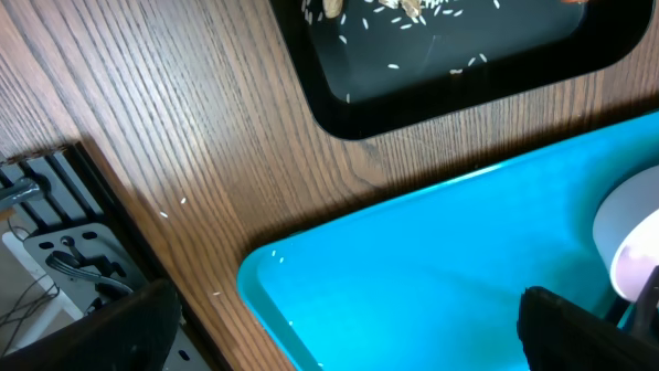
What is the lateral distance, with direction, from the gripper tips to the teal tray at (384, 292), in m?
right 0.032 metres

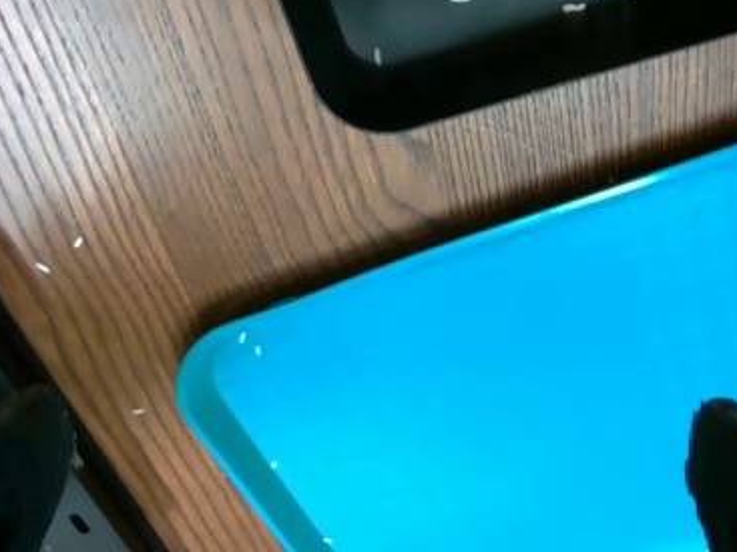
What is the lateral distance, with direction, from the gripper tips to the teal tray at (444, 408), in m?
right 0.032 metres

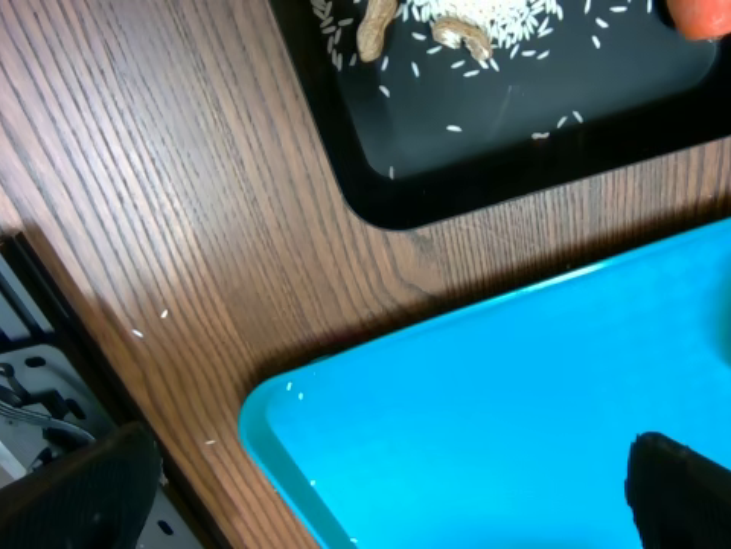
What is the lateral distance, with direction, from the gripper tips to the teal tray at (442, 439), in m?
right 0.032 metres

